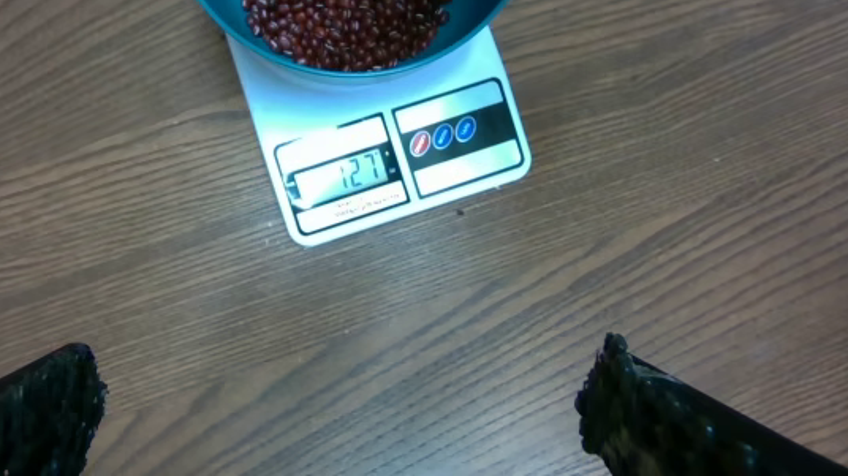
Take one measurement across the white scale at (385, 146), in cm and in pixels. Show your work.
Real size ≈ 15.0 cm
Opposite edges: (261, 145), (503, 70)
Size in the image = sqrt((503 - 261)^2 + (145 - 70)^2) = 253 px
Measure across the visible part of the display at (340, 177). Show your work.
Real size ≈ 5.2 cm
Opposite edges: (300, 191), (384, 163)
Size in the image = sqrt((384 - 300)^2 + (191 - 163)^2) = 89 px
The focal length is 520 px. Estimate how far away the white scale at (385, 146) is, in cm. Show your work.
Distance = focal length * real size / size in the image = 520 * 15.0 / 253 = 30.8 cm
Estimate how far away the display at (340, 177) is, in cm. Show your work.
Distance = focal length * real size / size in the image = 520 * 5.2 / 89 = 30.4 cm
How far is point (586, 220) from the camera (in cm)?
32.1
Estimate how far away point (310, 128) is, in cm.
30.2
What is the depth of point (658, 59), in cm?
33.2
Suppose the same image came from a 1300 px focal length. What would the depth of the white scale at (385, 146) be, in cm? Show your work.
Distance = focal length * real size / size in the image = 1300 * 15.0 / 253 = 77.1 cm
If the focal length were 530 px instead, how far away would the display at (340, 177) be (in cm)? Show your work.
Distance = focal length * real size / size in the image = 530 * 5.2 / 89 = 31.0 cm
